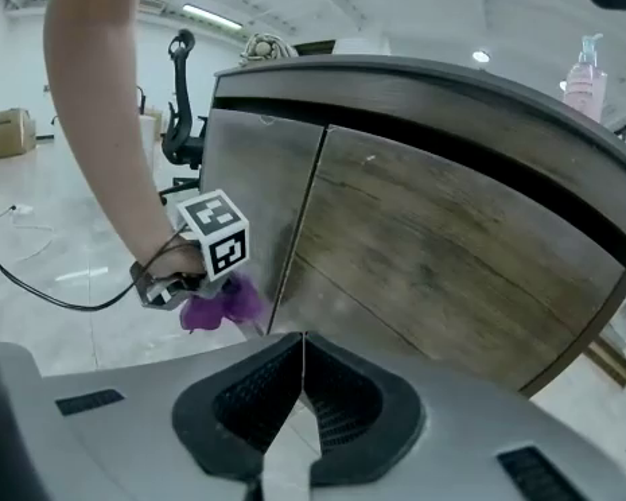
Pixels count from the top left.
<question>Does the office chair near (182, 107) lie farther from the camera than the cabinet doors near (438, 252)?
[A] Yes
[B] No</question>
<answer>A</answer>
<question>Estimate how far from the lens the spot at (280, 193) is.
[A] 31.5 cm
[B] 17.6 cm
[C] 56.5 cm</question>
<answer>A</answer>
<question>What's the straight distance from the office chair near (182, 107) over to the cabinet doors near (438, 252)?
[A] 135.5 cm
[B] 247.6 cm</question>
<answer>A</answer>
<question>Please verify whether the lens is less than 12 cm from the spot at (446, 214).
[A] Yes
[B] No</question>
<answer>B</answer>
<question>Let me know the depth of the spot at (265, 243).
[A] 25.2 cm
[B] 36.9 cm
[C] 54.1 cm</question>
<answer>B</answer>
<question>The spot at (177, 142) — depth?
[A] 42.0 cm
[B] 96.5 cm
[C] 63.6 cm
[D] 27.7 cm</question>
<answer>B</answer>
